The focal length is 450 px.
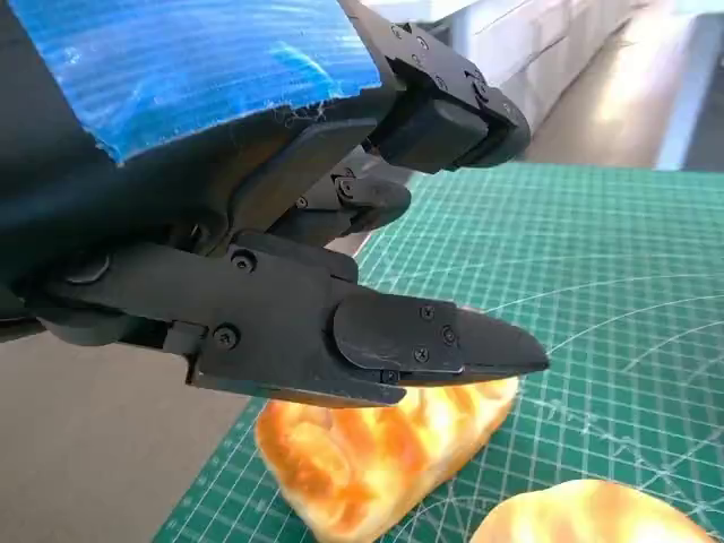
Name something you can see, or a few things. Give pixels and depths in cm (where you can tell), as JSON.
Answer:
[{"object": "round bun", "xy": [589, 517]}, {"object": "long golden loaf", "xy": [379, 454], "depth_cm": 16.1}]

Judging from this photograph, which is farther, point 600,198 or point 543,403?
point 600,198

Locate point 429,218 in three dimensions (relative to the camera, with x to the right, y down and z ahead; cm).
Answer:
(5.2, -4.2, 33.7)

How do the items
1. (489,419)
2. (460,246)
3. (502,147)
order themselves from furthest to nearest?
(460,246), (489,419), (502,147)

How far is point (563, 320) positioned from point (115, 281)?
228 millimetres

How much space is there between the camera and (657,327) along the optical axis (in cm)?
22.5

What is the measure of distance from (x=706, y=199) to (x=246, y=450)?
0.34 m

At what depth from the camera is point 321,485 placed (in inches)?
6.06

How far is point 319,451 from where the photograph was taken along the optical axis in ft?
0.52

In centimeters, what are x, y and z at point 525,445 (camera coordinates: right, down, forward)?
(6.9, 7.2, 18.6)

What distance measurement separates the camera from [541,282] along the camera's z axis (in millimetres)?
264

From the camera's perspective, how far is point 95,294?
60 mm

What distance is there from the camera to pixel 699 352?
0.688ft

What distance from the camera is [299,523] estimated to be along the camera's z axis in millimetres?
172

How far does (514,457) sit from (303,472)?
0.09 metres

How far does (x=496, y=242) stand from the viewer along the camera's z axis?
303 millimetres

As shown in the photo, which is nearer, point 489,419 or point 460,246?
point 489,419

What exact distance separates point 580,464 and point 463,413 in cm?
5.3
